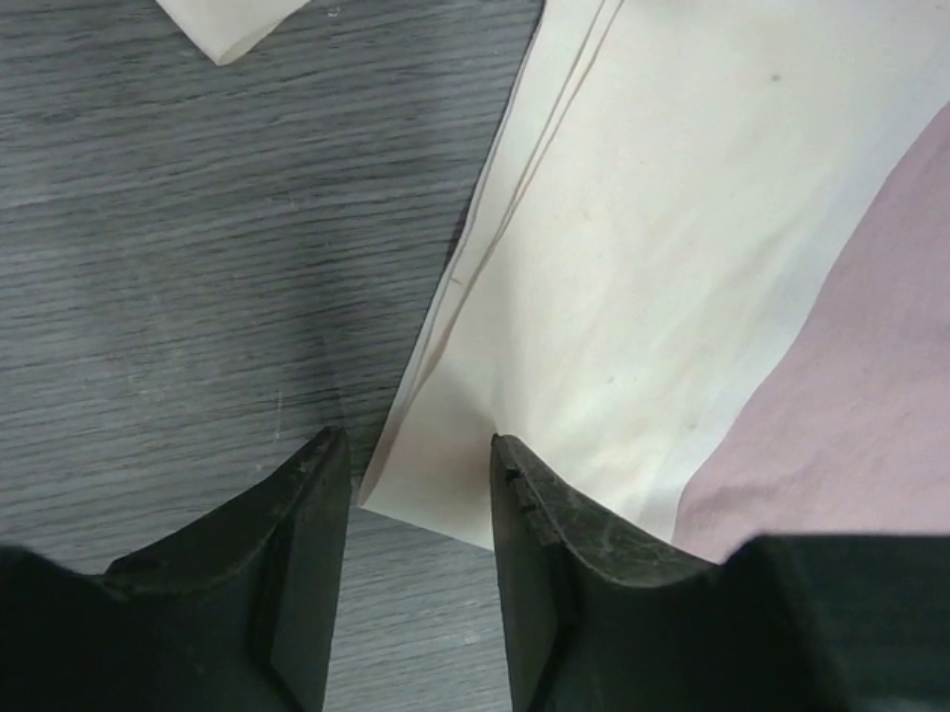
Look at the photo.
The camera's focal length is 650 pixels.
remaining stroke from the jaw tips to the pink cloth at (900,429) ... 14mm
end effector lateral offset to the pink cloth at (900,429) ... 127mm to the right
